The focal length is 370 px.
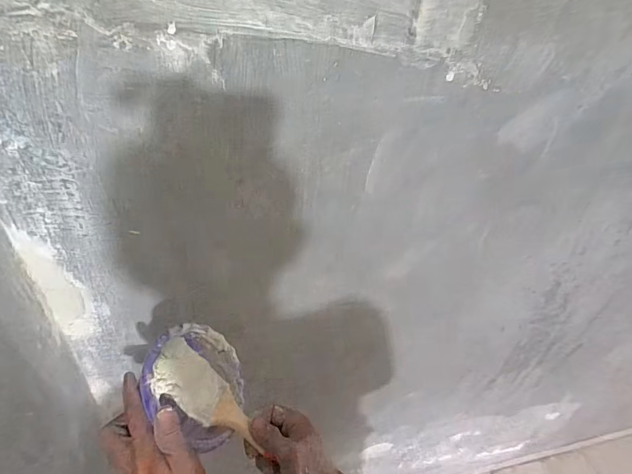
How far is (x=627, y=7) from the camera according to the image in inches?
14.99

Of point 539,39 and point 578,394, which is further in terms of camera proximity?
point 578,394

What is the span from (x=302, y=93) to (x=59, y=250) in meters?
0.31

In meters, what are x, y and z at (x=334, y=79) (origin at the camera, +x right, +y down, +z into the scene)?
(0.018, -0.152, 0.358)

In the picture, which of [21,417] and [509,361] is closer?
[21,417]

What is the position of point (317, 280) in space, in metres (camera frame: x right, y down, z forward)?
(0.002, 0.061, 0.519)

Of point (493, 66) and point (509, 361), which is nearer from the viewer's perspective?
point (493, 66)

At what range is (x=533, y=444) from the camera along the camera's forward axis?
1.22m

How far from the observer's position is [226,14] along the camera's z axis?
30.5 cm

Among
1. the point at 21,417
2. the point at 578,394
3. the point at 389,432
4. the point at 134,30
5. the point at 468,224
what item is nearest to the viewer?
the point at 134,30

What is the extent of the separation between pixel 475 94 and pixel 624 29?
168mm

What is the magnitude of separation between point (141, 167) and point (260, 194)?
0.12 m

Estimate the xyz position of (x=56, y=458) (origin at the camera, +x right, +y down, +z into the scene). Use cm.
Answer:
(-30.7, 26.2, 43.9)

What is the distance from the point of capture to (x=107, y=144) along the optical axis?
34.5cm

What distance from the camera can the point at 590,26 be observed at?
1.266 feet

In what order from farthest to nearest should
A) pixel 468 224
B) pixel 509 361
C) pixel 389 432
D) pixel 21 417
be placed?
1. pixel 389 432
2. pixel 509 361
3. pixel 468 224
4. pixel 21 417

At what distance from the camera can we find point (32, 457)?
0.39m

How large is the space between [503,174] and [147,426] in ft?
1.62

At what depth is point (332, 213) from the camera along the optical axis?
1.488 ft

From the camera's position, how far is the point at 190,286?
1.534 ft

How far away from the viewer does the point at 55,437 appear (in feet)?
1.45

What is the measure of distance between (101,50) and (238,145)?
0.14 m

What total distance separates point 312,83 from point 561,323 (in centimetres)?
75.4
